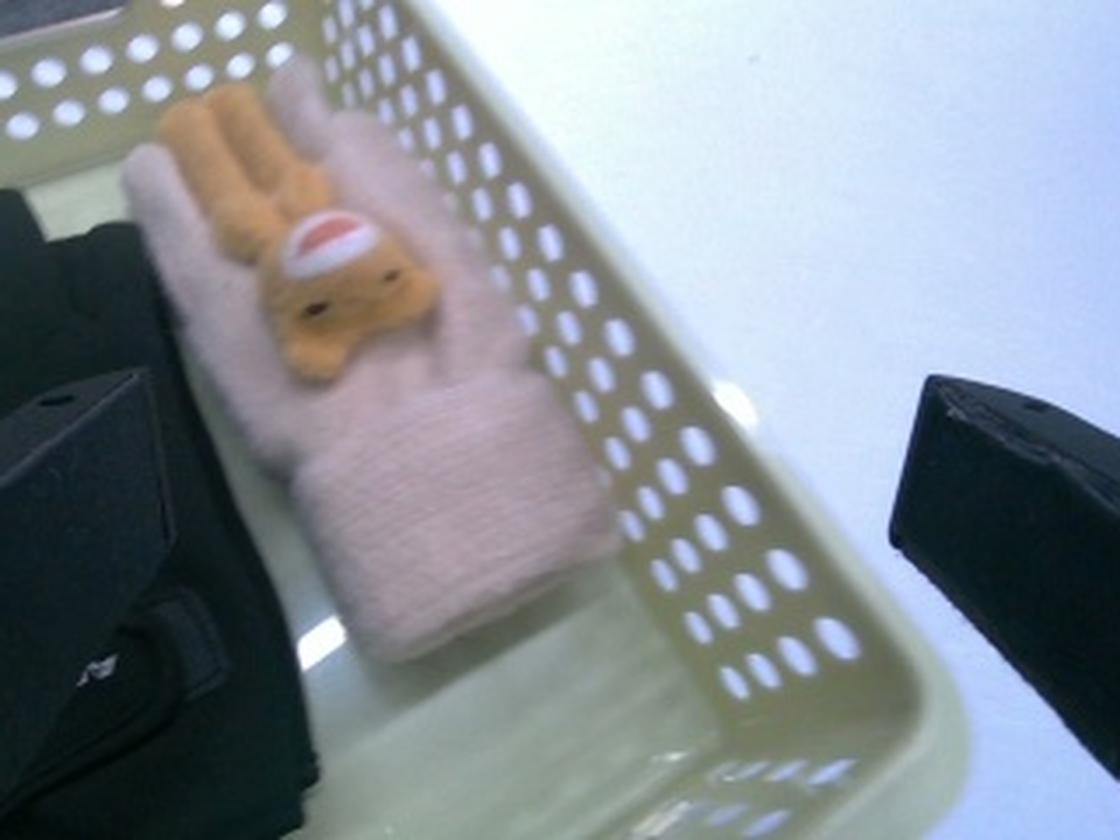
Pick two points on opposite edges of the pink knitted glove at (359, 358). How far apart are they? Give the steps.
Physical size ~ 7.4 cm
Endpoints: (238, 427), (489, 287)
Size in pixels = sqrt((489 - 238)**2 + (427 - 287)**2) = 287 px
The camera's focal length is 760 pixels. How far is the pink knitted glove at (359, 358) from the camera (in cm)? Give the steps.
Depth = focal length * physical size / size in pixels = 760 * 7.4 / 287 = 19.6 cm
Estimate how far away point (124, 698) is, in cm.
16.1
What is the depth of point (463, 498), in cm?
17.7
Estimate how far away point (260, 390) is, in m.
0.191
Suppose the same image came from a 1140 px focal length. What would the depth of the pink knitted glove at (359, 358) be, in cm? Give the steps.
Depth = focal length * physical size / size in pixels = 1140 * 7.4 / 287 = 29.4 cm
